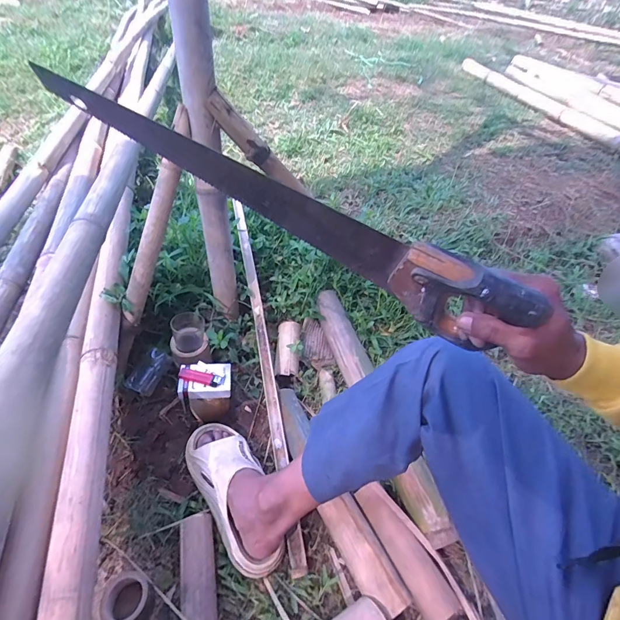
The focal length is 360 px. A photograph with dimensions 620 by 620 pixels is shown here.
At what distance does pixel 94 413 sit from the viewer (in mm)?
550

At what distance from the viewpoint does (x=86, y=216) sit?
65.6cm

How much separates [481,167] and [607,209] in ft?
1.559

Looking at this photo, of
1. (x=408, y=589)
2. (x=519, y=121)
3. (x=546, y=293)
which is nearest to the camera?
(x=546, y=293)

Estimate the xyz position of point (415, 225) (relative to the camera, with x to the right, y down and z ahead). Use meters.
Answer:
(0.345, -0.275, 1.174)

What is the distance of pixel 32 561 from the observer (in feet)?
1.440

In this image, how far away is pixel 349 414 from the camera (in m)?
0.541

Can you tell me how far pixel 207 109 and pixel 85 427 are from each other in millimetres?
528

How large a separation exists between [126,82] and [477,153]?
171.6 cm

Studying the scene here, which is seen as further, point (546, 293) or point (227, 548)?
point (227, 548)

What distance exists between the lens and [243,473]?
2.009 feet

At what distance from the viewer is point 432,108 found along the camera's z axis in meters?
1.899

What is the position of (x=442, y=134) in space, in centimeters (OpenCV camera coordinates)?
(62.1, -82.4, 169.4)

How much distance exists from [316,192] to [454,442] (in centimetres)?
106.7

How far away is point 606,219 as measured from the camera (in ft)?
4.297

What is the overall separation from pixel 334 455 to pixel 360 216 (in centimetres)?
92.2

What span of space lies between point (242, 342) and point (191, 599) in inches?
19.56

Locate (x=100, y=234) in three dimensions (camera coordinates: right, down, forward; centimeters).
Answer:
(-38.9, -13.9, 67.0)

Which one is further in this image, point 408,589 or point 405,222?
point 405,222

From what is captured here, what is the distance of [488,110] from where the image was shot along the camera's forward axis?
1855mm

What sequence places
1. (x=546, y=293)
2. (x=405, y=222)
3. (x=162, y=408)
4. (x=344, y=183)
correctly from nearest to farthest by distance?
(x=546, y=293) < (x=162, y=408) < (x=405, y=222) < (x=344, y=183)

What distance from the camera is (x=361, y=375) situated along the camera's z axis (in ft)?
2.613
